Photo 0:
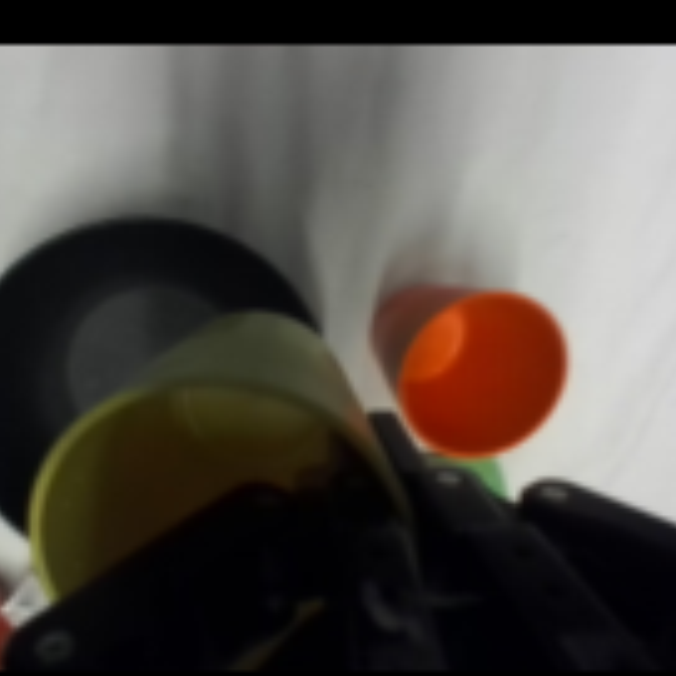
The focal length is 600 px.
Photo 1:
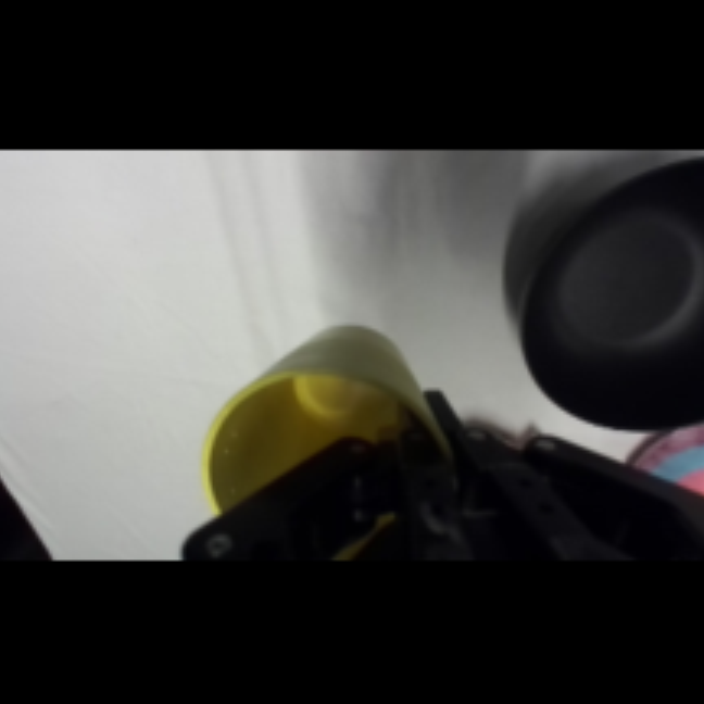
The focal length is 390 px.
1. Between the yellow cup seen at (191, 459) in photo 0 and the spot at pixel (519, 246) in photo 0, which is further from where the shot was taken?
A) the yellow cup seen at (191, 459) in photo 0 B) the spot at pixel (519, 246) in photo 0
B)
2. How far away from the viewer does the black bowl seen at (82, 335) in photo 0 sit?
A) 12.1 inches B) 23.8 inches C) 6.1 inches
A)
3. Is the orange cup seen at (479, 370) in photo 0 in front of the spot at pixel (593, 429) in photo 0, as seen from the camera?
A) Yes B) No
A)
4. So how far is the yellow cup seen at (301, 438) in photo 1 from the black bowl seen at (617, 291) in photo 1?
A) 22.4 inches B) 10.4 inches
B)
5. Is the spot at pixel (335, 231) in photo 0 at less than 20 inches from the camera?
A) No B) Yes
B)
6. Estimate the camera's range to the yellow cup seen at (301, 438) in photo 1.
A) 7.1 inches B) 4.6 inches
A)
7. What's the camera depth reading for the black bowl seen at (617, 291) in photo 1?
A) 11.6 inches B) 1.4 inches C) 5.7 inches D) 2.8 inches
A)
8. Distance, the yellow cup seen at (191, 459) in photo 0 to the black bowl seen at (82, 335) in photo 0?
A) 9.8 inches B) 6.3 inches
B)
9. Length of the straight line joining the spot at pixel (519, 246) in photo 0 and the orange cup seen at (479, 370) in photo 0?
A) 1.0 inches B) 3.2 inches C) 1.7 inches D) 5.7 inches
B)
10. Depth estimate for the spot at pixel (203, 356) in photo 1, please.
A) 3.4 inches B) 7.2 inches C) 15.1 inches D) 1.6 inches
C)
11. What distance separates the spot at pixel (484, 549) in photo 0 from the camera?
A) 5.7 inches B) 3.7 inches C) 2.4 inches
B)
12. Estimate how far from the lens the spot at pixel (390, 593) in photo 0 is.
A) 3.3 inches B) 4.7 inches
A)
